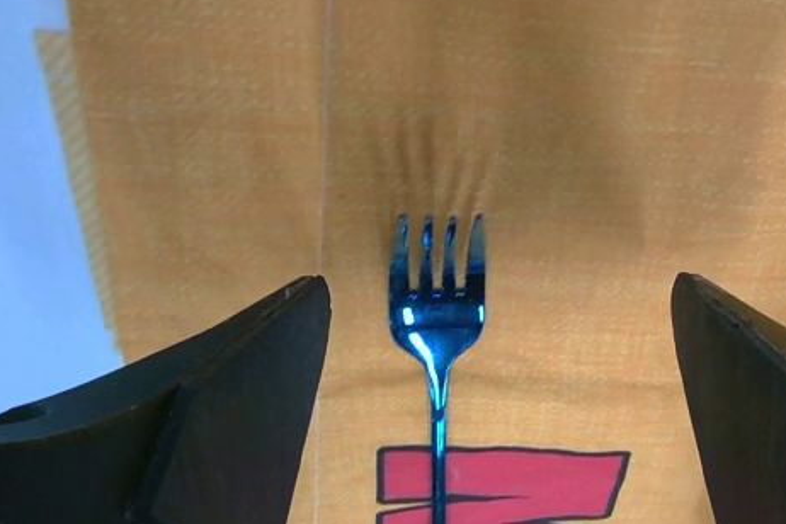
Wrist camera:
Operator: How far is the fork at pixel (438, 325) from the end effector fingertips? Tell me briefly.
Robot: The distance from the fingertips to the fork at pixel (438, 325) is 2.6 centimeters.
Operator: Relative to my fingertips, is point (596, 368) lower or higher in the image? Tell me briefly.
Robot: In the image, point (596, 368) appears lower than the fingertips.
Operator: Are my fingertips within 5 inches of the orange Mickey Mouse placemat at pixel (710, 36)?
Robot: yep
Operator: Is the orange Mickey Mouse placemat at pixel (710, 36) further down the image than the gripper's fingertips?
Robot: Nope.
